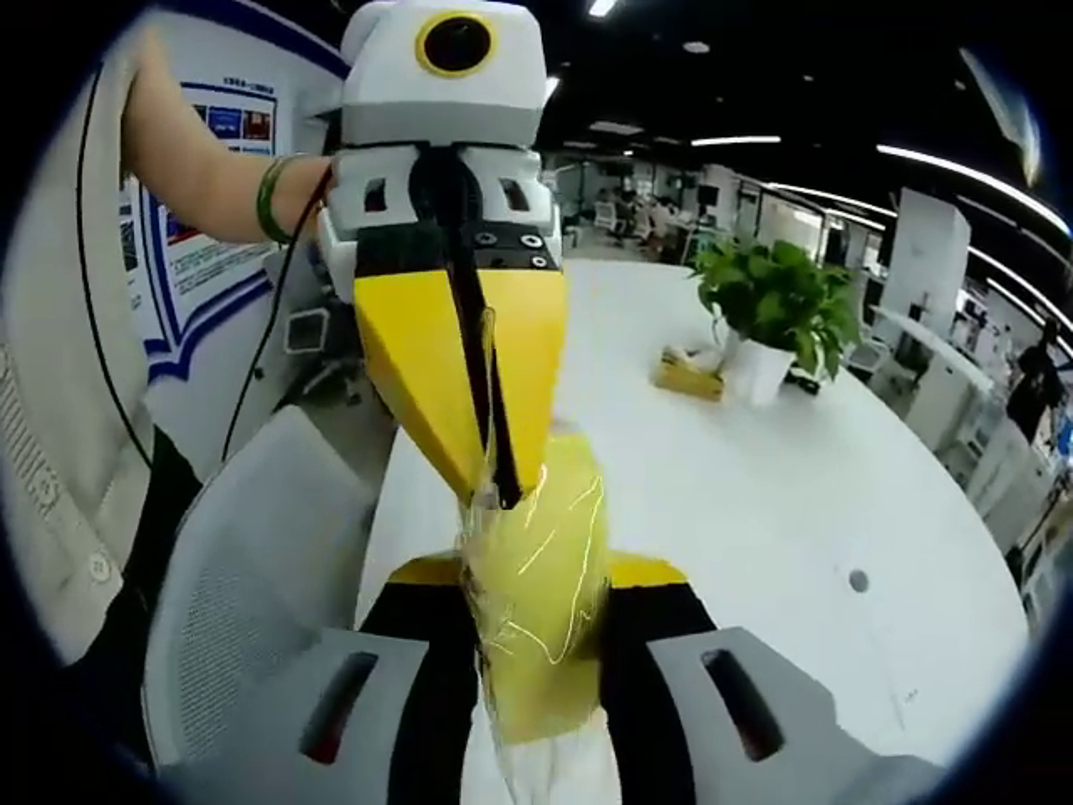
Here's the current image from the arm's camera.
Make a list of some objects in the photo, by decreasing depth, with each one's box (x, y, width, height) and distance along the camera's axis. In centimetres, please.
white mesh chair: [594, 201, 23, 32], 554.0 cm
yellow tissue box: [652, 349, 72, 52], 62.8 cm
green potted plant: [694, 242, 164, 162], 47.7 cm

